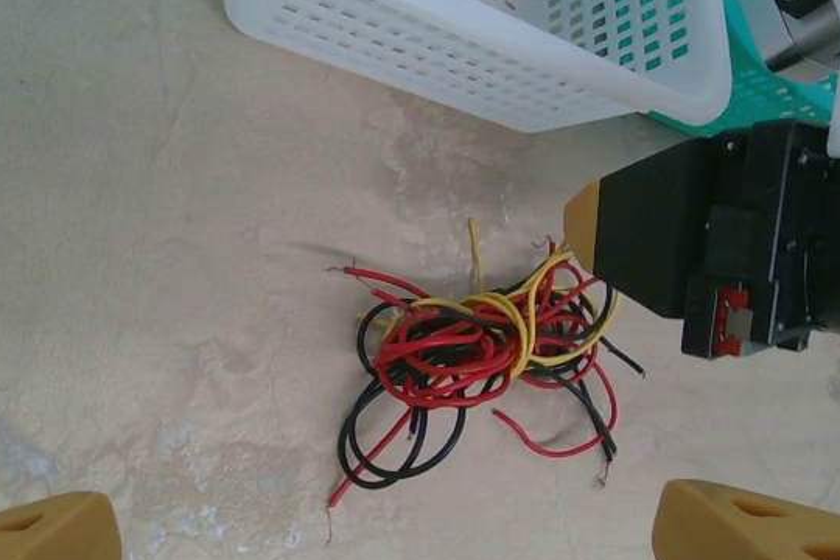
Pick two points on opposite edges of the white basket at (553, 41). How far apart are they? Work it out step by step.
Real size ≈ 24.1 cm
Opposite edges: (238, 26), (725, 26)
Apparent size = 725 − 238 = 487 px
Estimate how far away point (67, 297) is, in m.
0.230
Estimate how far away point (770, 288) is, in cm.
16.1
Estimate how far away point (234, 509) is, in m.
0.242
